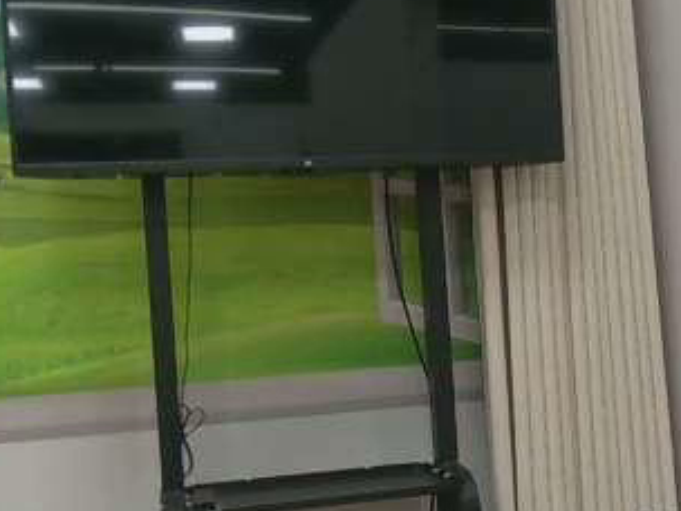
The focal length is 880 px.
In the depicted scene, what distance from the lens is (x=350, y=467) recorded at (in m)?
1.76

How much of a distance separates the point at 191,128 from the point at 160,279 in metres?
0.28

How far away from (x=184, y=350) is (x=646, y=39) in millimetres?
1122

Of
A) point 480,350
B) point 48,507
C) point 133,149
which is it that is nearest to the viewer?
point 133,149

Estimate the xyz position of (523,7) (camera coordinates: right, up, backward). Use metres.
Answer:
(0.336, 0.451, -1.629)

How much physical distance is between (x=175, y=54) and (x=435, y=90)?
0.45 metres

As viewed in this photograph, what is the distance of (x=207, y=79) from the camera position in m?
1.52

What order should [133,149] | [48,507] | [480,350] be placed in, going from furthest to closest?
[480,350]
[48,507]
[133,149]

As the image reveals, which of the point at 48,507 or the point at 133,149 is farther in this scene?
the point at 48,507

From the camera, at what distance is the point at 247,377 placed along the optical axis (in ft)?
5.72

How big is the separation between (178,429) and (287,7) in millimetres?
765

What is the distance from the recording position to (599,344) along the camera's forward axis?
5.588 ft

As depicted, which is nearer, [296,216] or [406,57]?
[406,57]

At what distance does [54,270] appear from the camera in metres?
1.71

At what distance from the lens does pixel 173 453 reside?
1567mm

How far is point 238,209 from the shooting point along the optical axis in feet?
5.79

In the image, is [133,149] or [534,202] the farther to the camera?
[534,202]

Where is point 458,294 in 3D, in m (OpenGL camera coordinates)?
(0.244, -0.083, -1.808)

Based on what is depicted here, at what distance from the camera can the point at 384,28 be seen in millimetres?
1580

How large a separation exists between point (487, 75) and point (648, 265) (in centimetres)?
50.6

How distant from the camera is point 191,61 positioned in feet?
4.97

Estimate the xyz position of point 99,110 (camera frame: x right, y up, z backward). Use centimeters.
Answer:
(-39.2, 23.4, -148.3)

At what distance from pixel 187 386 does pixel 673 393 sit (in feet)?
3.22
